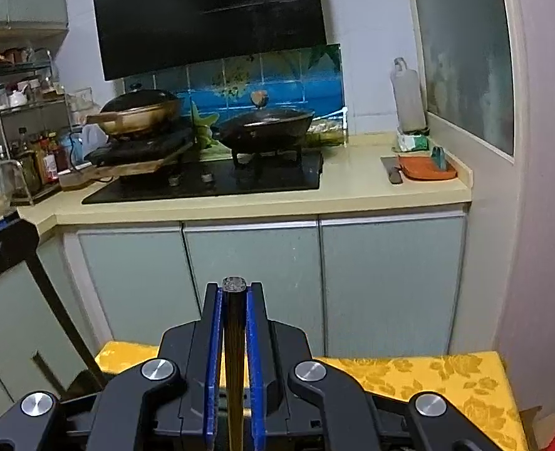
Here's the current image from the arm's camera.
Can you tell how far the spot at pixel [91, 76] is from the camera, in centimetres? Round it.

Somewhere near 143 cm.

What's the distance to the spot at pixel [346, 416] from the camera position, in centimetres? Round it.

7 cm from the camera.

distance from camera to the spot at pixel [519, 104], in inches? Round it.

That's 21 in.

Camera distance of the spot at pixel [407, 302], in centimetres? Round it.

The spot at pixel [407, 302] sits about 101 cm away.

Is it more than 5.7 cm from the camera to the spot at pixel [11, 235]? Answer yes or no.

yes

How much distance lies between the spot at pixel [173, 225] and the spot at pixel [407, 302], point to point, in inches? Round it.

I'd say 27 in.

